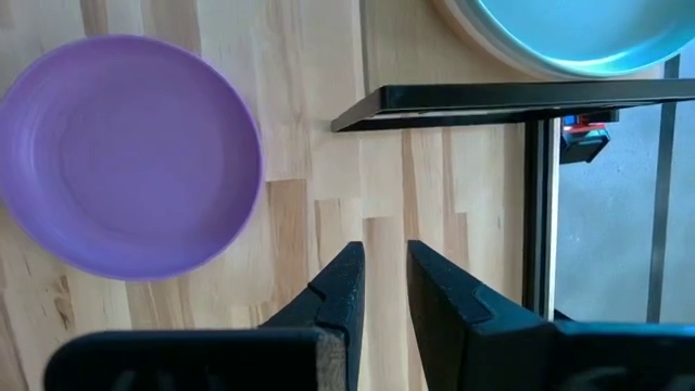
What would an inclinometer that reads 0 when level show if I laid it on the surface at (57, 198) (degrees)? 26
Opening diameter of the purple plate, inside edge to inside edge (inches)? 7.4
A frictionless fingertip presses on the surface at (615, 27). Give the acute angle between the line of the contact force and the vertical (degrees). 9
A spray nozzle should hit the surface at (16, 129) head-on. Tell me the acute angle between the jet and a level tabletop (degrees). 50
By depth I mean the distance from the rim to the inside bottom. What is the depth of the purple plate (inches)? 0.8
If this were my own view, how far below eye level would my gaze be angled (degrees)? 76
